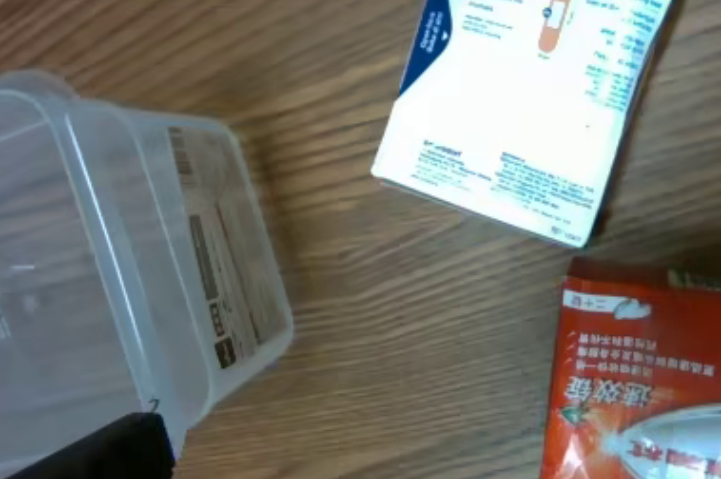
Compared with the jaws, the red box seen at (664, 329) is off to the right.
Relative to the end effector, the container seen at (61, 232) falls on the left.
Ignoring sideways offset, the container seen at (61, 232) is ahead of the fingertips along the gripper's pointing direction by 21.1 centimetres.
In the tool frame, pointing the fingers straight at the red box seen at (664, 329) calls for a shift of 7.2 centimetres right and 5.1 centimetres down.
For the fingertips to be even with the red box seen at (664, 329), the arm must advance 10.6 centimetres.
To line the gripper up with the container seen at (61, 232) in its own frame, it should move 20.3 centimetres left and 6.5 centimetres down.
